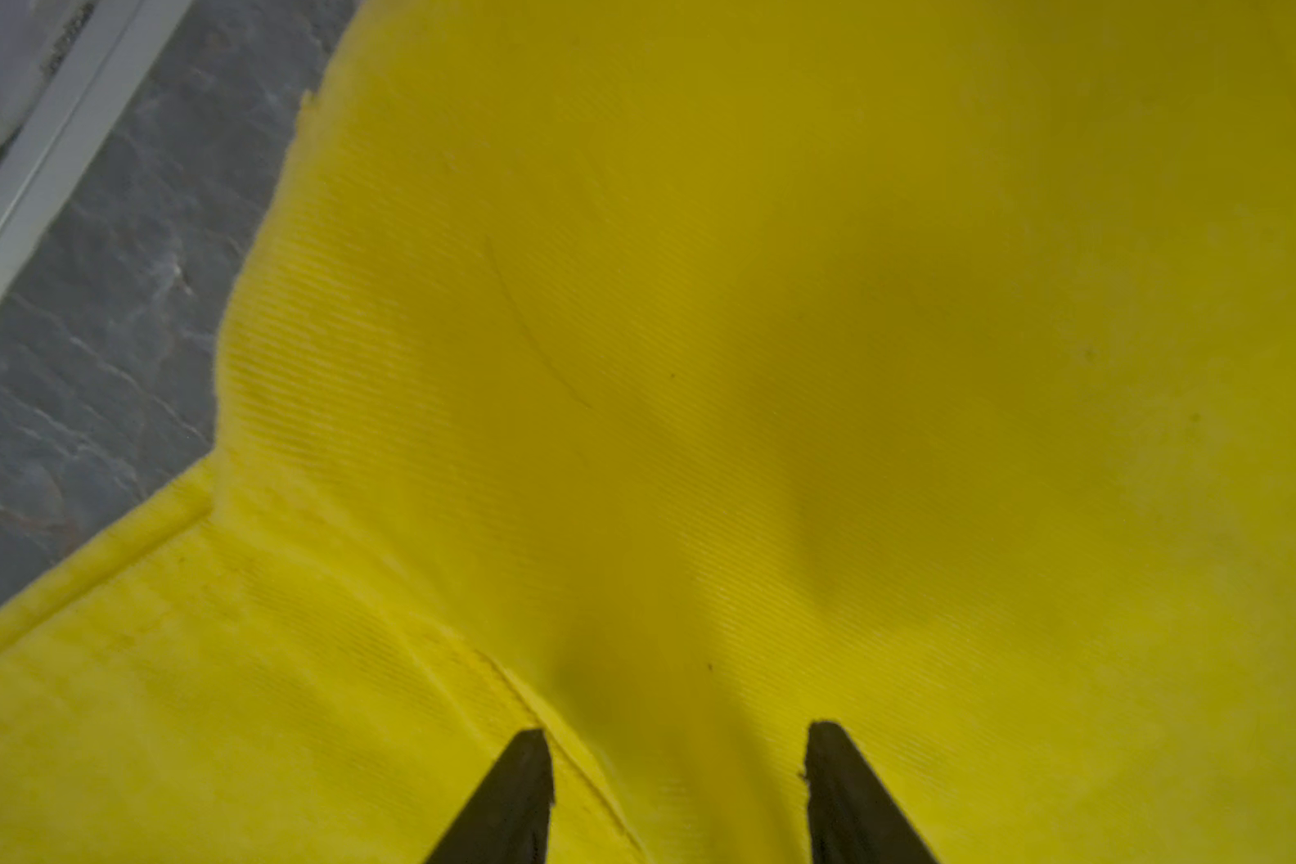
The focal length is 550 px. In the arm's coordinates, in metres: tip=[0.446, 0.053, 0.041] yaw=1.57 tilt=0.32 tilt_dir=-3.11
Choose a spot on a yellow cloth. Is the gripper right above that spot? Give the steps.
Yellow cloth: pixel (830, 341)
Spot straight below the gripper: (666, 680)
Offset right in the picture ≈ 0.032 m
Offset up in the picture ≈ 0.067 m
Picture right, in the arm's axes = (cos(yaw), sin(yaw)) = (cos(1.57), sin(1.57)) = (0.001, 1.000)
Picture up, in the arm's axes = (-sin(yaw), cos(yaw)) = (-1.000, 0.001)
Move = offset right * picture right + offset up * picture up = 0.032 * (0.001, 1.000) + 0.067 * (-1.000, 0.001) = (-0.067, 0.032) m
Goal = tip + move = (0.446, 0.053) + (-0.067, 0.032) = (0.379, 0.085) m
Distance to move = sqrt((-0.067)^2 + 0.032^2) = 0.074 m
Lined up (within 0.02 m)? 0.074 >= 0.02, so no
